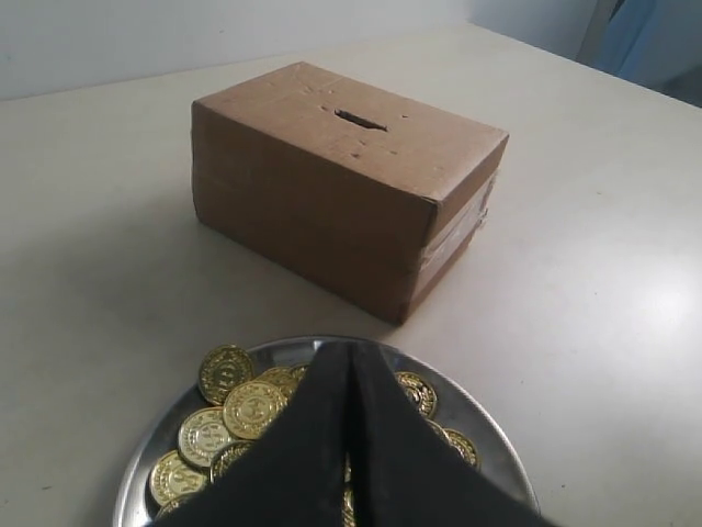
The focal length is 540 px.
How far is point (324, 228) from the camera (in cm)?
36.9
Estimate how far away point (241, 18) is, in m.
0.715
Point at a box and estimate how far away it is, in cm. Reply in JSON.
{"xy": [354, 183], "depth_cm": 33.6}
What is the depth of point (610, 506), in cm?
29.1
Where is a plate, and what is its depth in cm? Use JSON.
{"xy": [459, 412], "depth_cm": 31.6}
